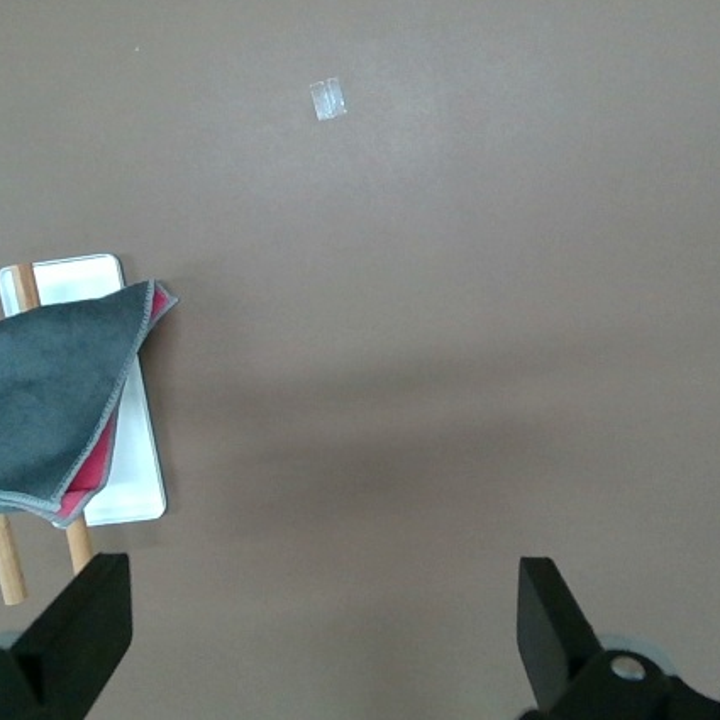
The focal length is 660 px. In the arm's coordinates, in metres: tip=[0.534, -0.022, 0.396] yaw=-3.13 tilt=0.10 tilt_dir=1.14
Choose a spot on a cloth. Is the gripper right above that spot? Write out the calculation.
Cloth: pixel (31, 382)
Going straight down, the gripper lands at: (378, 308)
Error right in the image ≈ -0.241 m
Error up in the image ≈ -0.030 m
Image right, in the arm's axes = (cos(yaw), sin(yaw)) = (cos(-3.13), sin(-3.13)) = (-1.000, -0.012)
Image up, in the arm's axes = (-sin(yaw), cos(yaw)) = (0.012, -1.000)
Move = error right × image right + error up × image up = -0.241 × (-1.000, -0.012) + (-0.030) × (0.012, -1.000) = (0.241, 0.033) m
New position = tip + move = (0.534, -0.022) + (0.241, 0.033) = (0.775, 0.011) m
Distance to move = √(0.241² + 0.033²) = 0.243 m
Lined up (within 0.02 m)? 0.243 ≥ 0.02, so no
